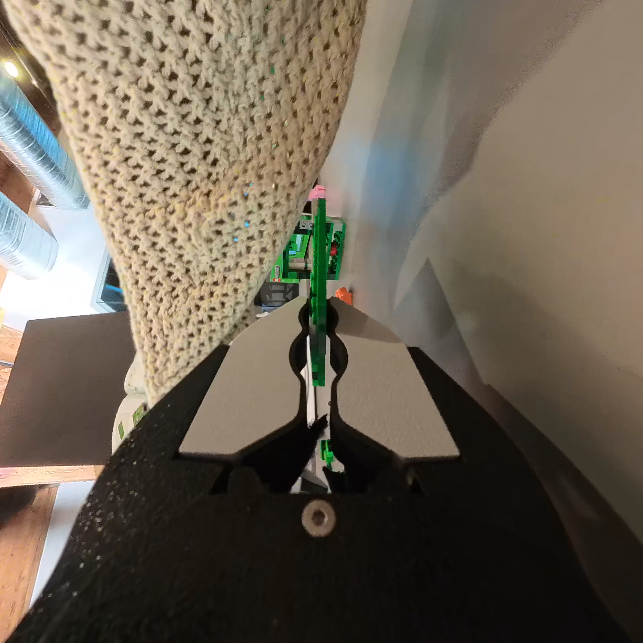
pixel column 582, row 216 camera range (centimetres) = 7.4
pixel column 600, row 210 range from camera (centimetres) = 7.0
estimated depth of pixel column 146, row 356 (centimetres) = 14.7
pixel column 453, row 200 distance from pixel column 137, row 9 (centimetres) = 11.7
